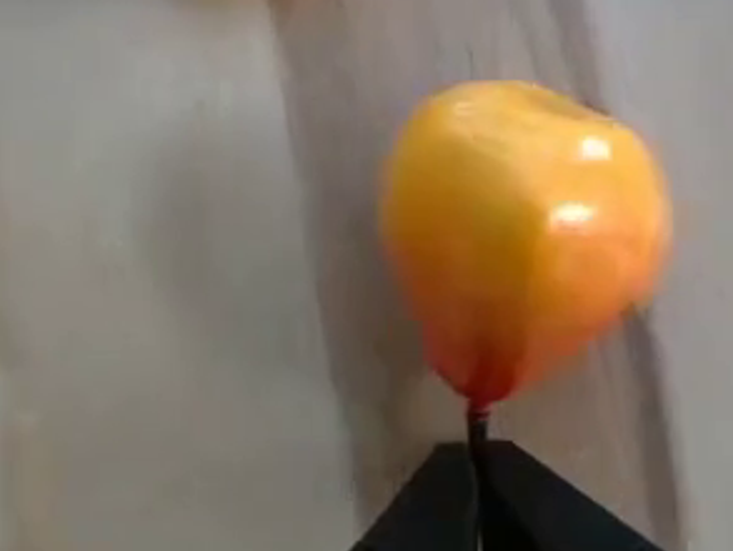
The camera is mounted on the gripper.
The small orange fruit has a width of 0.033m.
